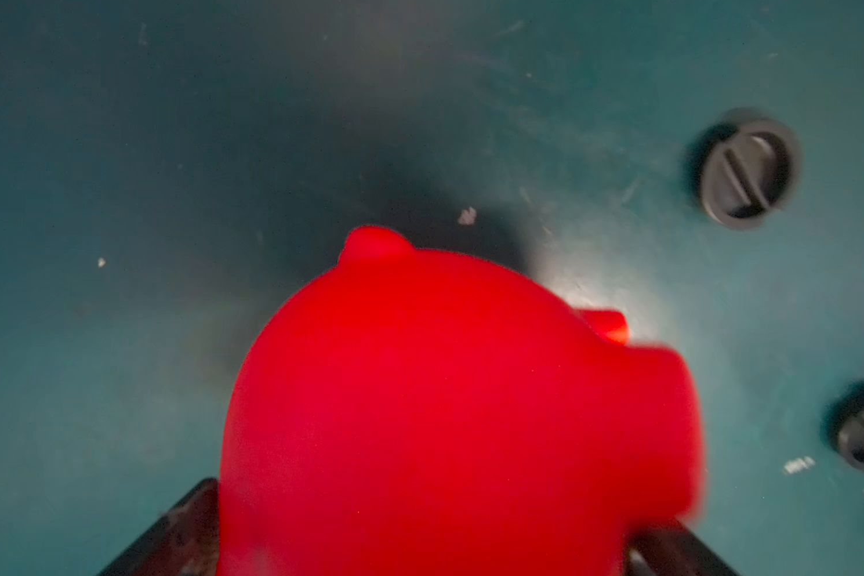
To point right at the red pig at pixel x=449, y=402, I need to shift 1 cm right and 3 cm up.
